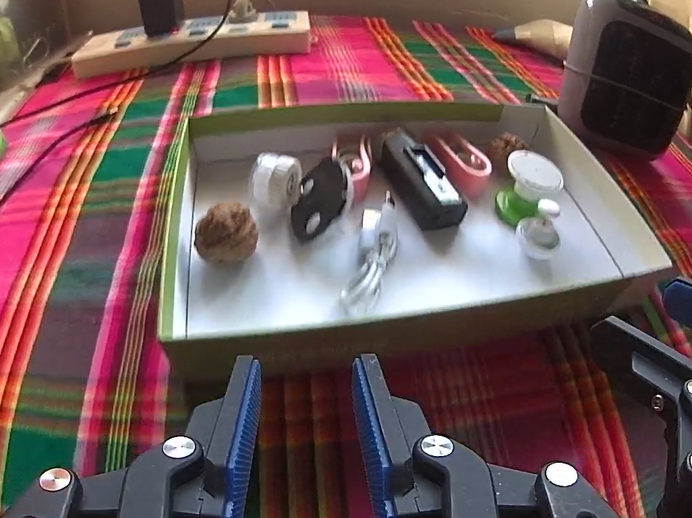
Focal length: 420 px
Input: If the arm must stay on the far side of the grey heater at (628, 73) from the white cap at (276, 178), which side of the grey heater at (628, 73) should it be on, left or right?
Output: Right
Input: Reading across the image the way English is read, which one comes later, the grey heater at (628, 73) or the white cap at (276, 178)?
Output: The grey heater
Input: Suppose this photo were printed on window glass so it reads correctly from indoors. Seen from outdoors, is the green-and-white spool at (527, 188) to the right or left of the walnut at (227, 233)?
Output: Left
Input: Dragging both straight at the camera, does the green-and-white spool at (527, 188) reach it after the power strip at (197, 36)?
Output: No
Input: A box must be placed so both the power strip at (197, 36) and the green-and-white spool at (527, 188) are to its right in the image. Which one should it sit just beside, the green-and-white spool at (527, 188) or the power strip at (197, 36)?
Output: The power strip
